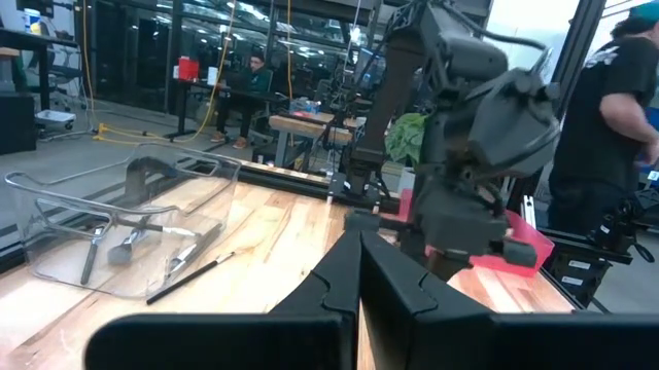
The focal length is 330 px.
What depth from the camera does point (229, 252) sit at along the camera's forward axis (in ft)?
1.651

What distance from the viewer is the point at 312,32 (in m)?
4.184

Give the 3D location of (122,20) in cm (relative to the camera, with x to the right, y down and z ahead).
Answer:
(-271.4, -218.5, 427.1)

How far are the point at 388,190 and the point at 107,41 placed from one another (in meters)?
4.971

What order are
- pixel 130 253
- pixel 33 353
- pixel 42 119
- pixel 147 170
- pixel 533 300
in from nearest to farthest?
pixel 33 353, pixel 130 253, pixel 533 300, pixel 147 170, pixel 42 119

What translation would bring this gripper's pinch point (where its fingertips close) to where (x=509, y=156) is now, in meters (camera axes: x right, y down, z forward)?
(0.123, -0.043, 0.139)

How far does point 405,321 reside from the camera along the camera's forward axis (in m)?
0.062

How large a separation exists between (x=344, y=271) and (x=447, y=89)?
0.924ft

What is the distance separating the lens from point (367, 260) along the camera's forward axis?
87 millimetres

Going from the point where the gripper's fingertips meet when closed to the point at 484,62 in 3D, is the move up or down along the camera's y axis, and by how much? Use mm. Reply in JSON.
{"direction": "up", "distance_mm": 143}

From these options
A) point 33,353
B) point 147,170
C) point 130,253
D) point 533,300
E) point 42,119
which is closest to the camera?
point 33,353

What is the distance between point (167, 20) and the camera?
4.249m

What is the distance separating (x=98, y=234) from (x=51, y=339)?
0.100 metres

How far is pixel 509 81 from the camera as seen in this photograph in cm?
25.7

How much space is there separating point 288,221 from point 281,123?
4.915ft

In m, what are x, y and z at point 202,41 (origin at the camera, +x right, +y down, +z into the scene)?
(-1.660, -1.888, 4.253)

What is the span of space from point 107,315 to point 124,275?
0.150 ft

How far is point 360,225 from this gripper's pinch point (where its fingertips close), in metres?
0.228

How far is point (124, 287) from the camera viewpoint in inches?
14.64

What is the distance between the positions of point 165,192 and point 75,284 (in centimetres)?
31.8

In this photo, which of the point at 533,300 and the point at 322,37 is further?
the point at 322,37

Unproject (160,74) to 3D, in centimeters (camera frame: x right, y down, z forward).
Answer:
(-228.1, -151.9, 440.4)

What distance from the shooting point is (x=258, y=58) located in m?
4.154

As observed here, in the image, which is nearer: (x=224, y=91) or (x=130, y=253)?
(x=130, y=253)

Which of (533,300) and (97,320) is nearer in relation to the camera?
(97,320)

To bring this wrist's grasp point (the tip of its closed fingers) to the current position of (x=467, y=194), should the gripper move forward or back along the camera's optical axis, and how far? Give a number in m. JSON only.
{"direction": "forward", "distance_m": 0.187}

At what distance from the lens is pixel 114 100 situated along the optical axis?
14.924ft
